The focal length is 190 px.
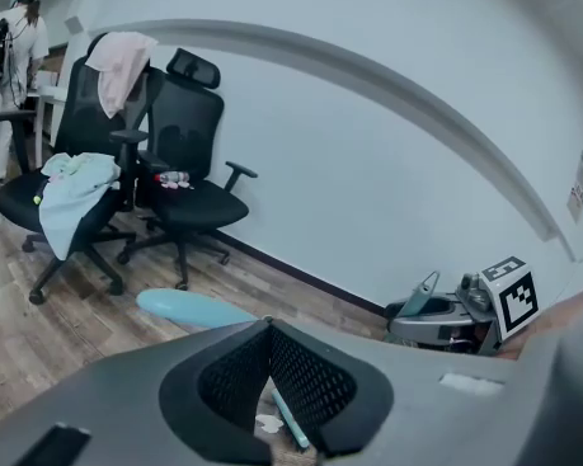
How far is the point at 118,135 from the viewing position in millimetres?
398

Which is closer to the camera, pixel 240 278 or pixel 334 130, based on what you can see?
pixel 334 130

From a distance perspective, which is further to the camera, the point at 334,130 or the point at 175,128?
the point at 334,130

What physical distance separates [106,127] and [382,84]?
1.524 meters

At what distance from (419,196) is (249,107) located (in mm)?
1253

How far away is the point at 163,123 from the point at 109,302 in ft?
3.100

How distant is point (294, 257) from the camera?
4.720ft

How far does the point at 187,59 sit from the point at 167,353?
4.405ft

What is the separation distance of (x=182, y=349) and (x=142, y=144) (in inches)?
44.21

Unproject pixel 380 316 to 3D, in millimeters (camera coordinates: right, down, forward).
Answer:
(757, 707, 1514)

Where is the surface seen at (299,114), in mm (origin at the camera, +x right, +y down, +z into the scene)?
(60, -728, 1072)

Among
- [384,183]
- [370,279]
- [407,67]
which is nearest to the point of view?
[407,67]

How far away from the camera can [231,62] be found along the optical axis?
97.4 cm

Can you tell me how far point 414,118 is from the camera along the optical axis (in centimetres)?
98.3

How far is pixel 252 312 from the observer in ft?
3.343

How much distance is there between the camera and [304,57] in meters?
0.929

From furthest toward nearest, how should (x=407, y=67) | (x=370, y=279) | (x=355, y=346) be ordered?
(x=370, y=279) > (x=407, y=67) > (x=355, y=346)

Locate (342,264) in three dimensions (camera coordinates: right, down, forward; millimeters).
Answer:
(375, 234, 1405)

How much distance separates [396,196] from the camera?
1.173m

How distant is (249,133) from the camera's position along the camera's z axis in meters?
1.150

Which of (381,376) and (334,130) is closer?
(381,376)

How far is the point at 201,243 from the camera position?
1.159 m

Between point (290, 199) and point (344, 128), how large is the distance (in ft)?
1.874
